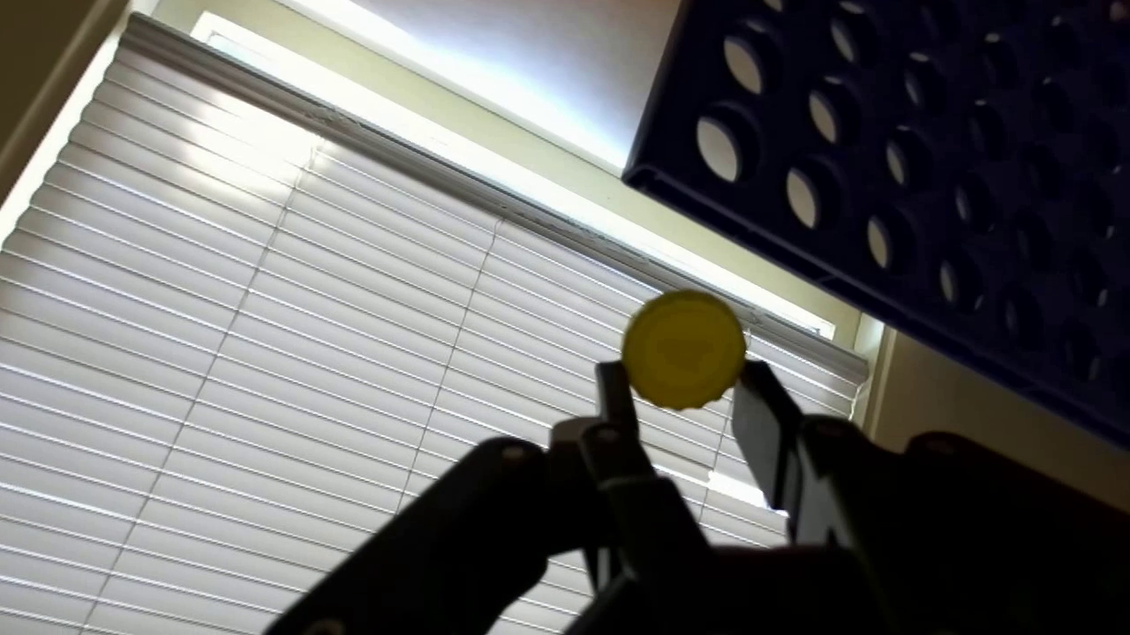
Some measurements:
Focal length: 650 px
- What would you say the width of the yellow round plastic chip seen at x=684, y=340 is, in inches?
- 1.2 in
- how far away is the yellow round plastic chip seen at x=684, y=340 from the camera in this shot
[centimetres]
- 15.9 cm
